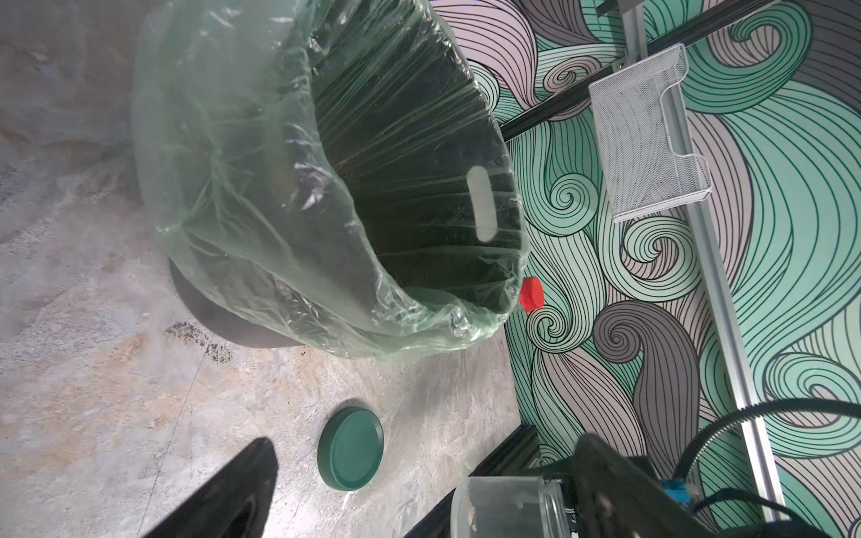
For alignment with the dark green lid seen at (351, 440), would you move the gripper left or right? It's left for the dark green lid seen at (351, 440).
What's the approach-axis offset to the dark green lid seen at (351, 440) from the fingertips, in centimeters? Looks like 17.1 centimeters.
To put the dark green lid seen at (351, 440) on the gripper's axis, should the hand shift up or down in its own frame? For pointing at the dark green lid seen at (351, 440), the required vertical shift in the tool frame is down.
